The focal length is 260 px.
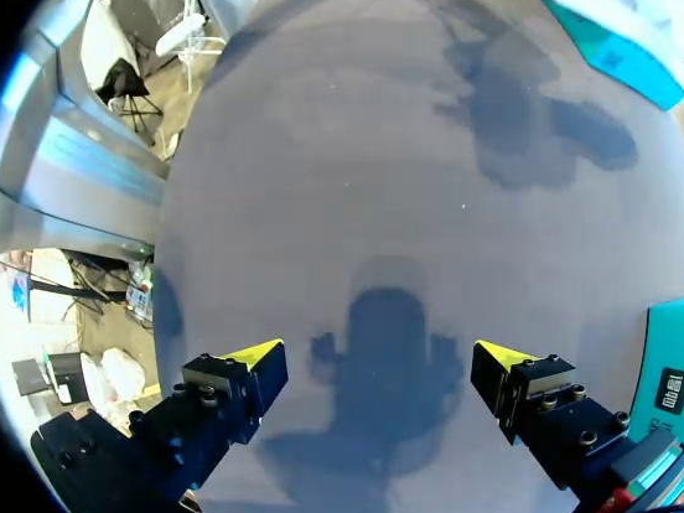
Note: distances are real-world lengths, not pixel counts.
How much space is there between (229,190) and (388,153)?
17.4cm

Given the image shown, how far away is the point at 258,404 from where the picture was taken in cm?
7.8

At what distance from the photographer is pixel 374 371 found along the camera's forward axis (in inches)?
8.39

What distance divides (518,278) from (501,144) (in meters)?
0.139

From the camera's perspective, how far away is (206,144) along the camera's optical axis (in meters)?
0.283

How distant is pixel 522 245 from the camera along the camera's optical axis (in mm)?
200

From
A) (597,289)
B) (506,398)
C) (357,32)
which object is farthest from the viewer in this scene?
(357,32)

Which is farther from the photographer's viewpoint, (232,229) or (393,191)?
(232,229)

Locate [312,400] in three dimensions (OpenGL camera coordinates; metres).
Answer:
(-0.032, -0.136, -0.220)

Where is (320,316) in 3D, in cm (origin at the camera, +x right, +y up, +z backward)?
(-2.0, -5.3, -22.8)

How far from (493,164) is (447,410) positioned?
243mm

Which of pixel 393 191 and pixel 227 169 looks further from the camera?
pixel 227 169

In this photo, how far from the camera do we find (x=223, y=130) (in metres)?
0.280

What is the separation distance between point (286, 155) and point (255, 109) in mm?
93

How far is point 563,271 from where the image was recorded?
0.187 meters

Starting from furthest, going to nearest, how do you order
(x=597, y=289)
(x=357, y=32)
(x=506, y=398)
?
1. (x=357, y=32)
2. (x=597, y=289)
3. (x=506, y=398)

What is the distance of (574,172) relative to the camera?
192 millimetres

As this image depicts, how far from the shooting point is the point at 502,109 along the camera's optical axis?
217 mm

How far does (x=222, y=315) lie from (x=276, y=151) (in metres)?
0.180

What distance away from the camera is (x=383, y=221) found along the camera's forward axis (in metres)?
0.228

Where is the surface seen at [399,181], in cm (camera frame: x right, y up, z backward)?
(5.2, 6.9, -22.9)

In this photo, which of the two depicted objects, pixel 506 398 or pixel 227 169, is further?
pixel 227 169

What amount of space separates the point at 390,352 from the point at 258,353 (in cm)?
15.1
